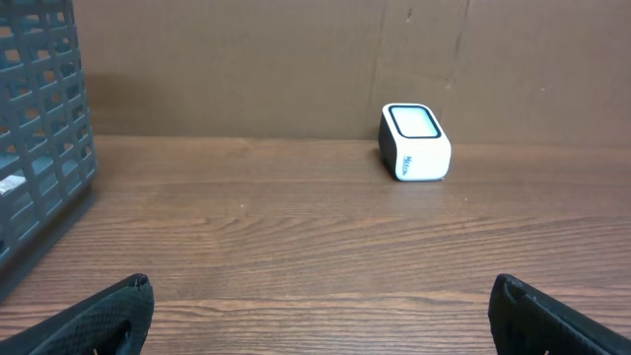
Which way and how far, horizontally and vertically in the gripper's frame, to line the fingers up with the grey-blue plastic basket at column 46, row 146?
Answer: Go 10.0 inches left and 1.3 inches down.
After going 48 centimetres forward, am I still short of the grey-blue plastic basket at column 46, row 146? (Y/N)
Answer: N
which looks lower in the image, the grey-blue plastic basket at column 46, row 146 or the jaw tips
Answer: In the image, the jaw tips appear lower than the grey-blue plastic basket at column 46, row 146.
